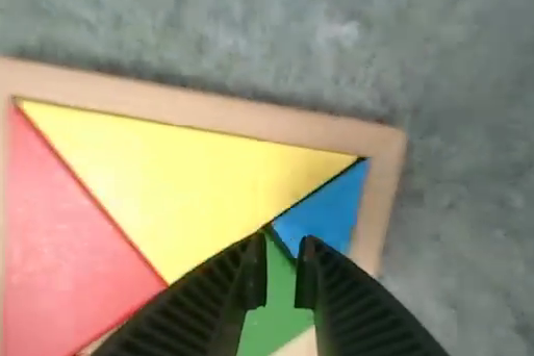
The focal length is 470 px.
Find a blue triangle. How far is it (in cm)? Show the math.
Position in the image: (326, 215)
Opposite edges: (317, 190), (350, 239)
Size in the image = sqrt((350 - 317)^2 + (239 - 190)^2) = 59 px
Real size: about 1.8 cm
Depth = focal length * real size / size in the image = 470 * 1.8 / 59 = 14.3 cm
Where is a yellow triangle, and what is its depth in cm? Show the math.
Position in the image: (187, 191)
Opposite edges: (162, 276), (187, 128)
Size in the image = sqrt((187 - 162)^2 + (276 - 128)^2) = 150 px
Real size: about 4.6 cm
Depth = focal length * real size / size in the image = 470 * 4.6 / 150 = 14.4 cm
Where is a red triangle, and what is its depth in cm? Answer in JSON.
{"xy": [78, 278], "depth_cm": 14.3}
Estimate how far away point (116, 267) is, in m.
0.143
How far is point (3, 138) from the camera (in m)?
0.136
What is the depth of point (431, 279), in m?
0.155
